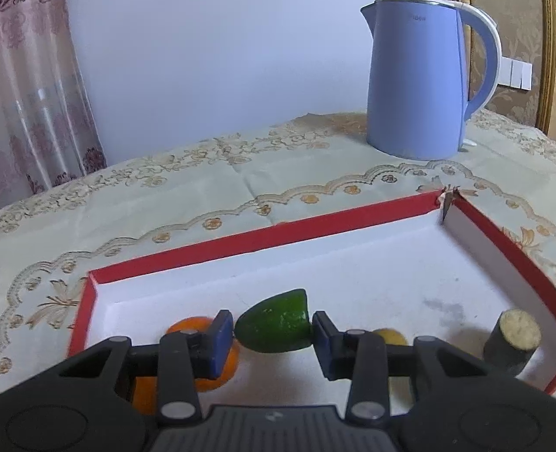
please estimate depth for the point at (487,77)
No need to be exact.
about 0.36m

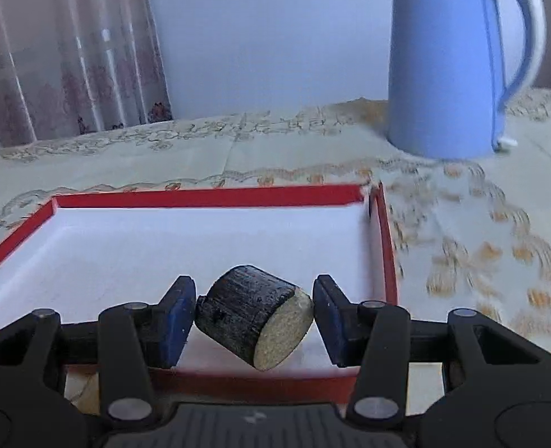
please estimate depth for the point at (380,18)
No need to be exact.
about 0.98m

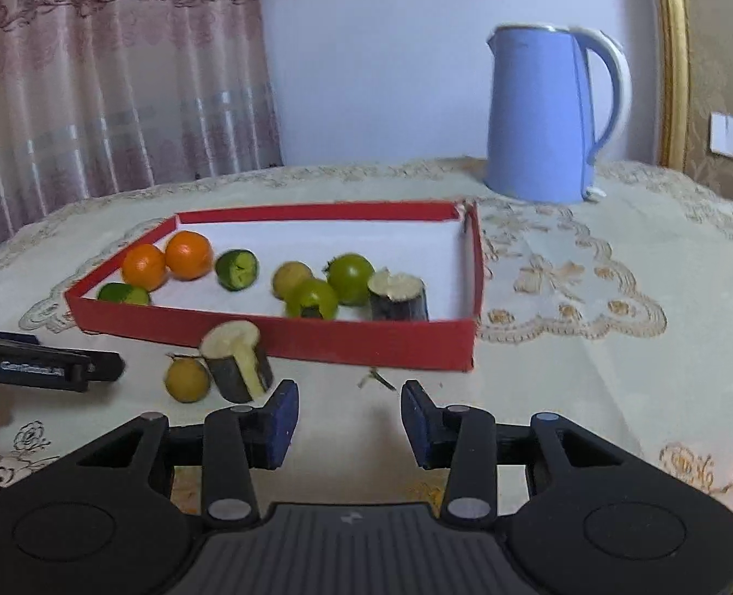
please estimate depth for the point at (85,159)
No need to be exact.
about 0.85m

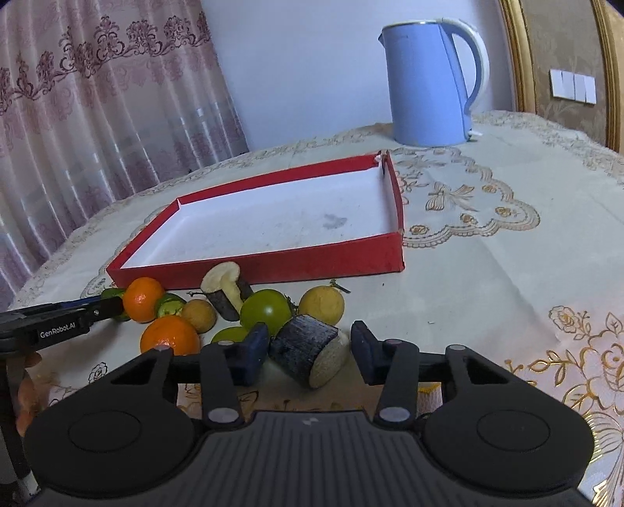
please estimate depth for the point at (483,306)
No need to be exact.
about 0.17m

